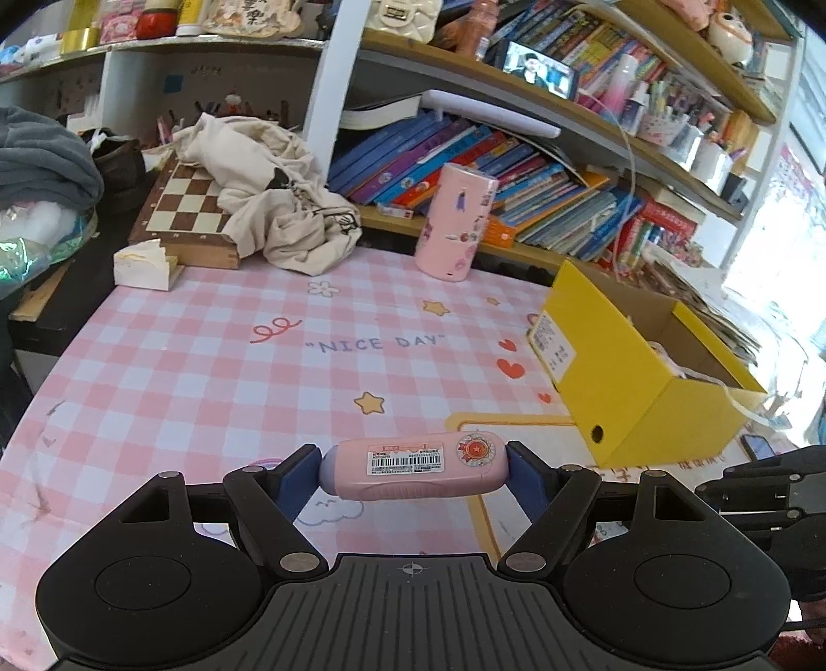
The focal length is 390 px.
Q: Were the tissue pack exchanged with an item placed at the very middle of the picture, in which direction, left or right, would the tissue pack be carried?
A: right
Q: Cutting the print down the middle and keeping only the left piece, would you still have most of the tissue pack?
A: yes
